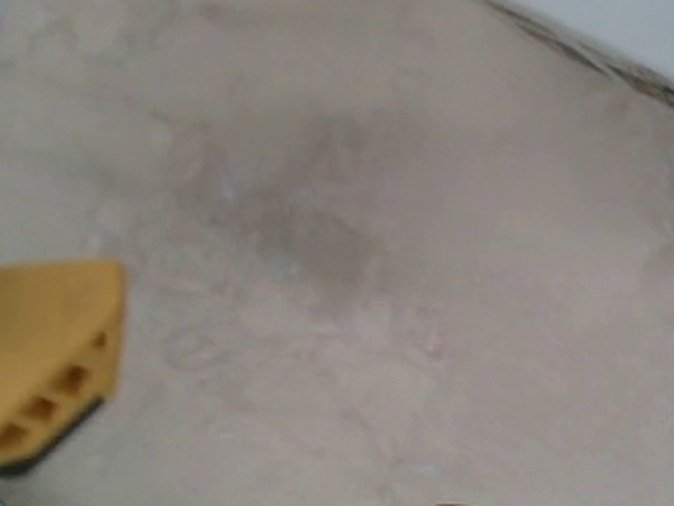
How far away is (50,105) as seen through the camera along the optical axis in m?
0.539

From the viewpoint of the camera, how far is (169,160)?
0.432 m

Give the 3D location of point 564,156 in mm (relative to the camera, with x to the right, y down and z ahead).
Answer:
(77, -33, 267)

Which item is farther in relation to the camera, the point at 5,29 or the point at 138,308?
the point at 5,29

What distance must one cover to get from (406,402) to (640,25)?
0.171 meters

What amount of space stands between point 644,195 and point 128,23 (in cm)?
34.7

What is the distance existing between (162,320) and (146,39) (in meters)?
0.166

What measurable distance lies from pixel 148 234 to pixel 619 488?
0.924ft

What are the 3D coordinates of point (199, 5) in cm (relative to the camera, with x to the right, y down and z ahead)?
(-7.2, -13.2, 44.0)

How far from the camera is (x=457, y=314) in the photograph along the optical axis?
0.287m

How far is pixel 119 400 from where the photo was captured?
0.424m

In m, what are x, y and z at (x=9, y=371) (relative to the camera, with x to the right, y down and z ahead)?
(-0.085, 0.031, 0.222)

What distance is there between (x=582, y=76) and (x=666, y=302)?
84 mm

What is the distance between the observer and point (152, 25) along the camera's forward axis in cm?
47.0

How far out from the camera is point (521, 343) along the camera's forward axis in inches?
10.47

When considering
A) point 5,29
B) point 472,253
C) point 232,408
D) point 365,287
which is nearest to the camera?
point 472,253

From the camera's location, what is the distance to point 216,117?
1.348ft

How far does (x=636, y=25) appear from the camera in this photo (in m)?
0.165

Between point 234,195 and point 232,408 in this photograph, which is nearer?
point 232,408

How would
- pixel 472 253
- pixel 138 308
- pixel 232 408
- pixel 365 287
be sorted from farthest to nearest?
pixel 138 308, pixel 232 408, pixel 365 287, pixel 472 253

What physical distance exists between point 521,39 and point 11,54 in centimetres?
43.0

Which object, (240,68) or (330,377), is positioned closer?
(330,377)

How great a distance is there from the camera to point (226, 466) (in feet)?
1.175
